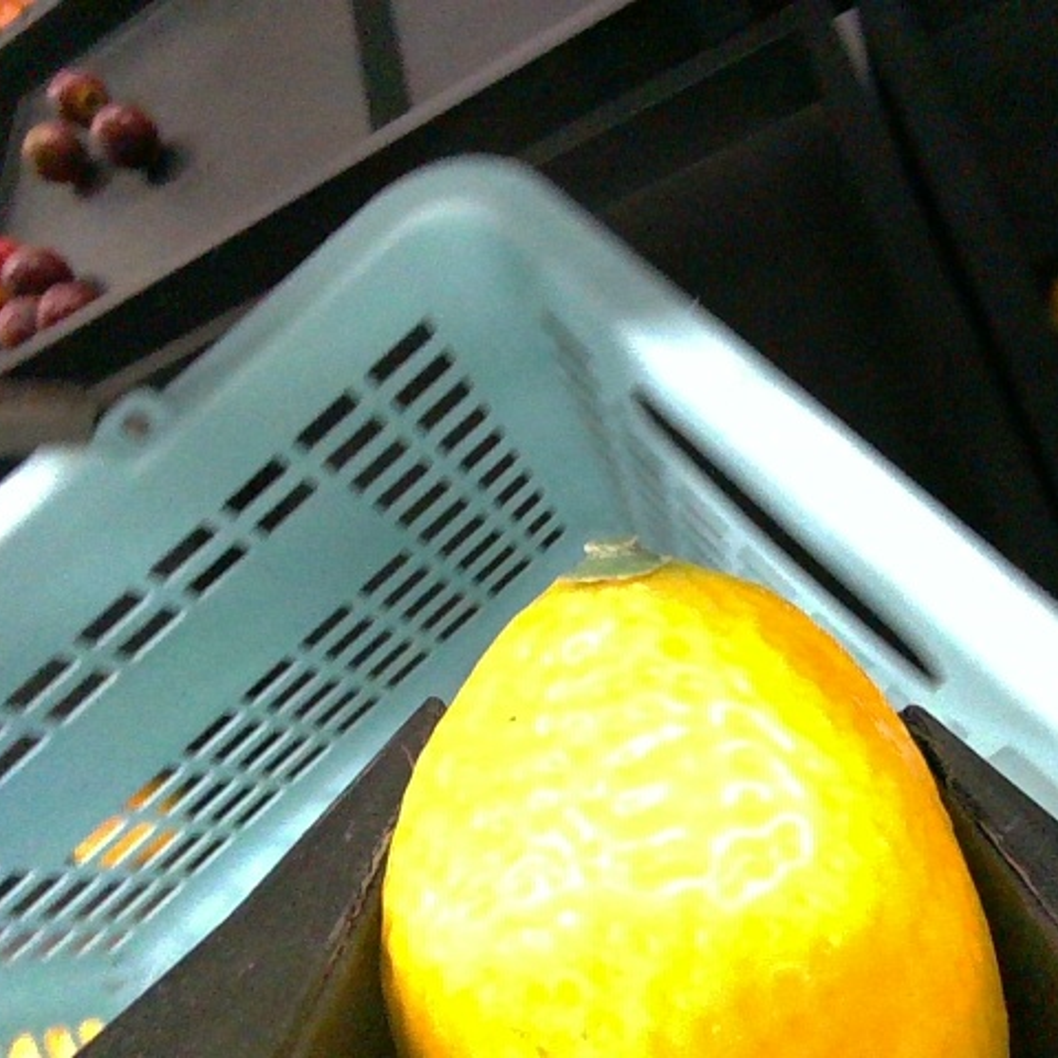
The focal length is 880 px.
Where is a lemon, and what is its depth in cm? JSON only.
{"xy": [679, 847], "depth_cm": 6.3}
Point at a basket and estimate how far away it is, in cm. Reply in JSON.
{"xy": [779, 472], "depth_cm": 19.1}
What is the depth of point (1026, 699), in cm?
16.5
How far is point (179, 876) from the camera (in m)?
0.39
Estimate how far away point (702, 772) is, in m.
0.07
